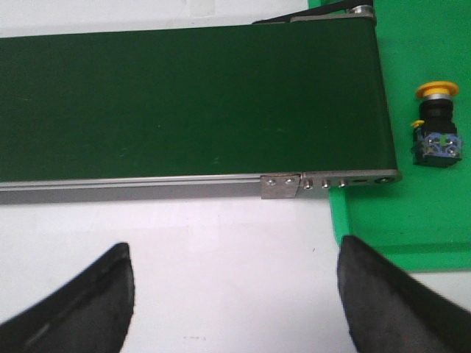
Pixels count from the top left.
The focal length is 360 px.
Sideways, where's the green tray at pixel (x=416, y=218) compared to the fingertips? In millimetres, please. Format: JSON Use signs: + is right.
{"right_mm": 169}
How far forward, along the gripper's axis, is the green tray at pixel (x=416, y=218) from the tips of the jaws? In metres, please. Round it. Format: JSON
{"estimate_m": 0.20}
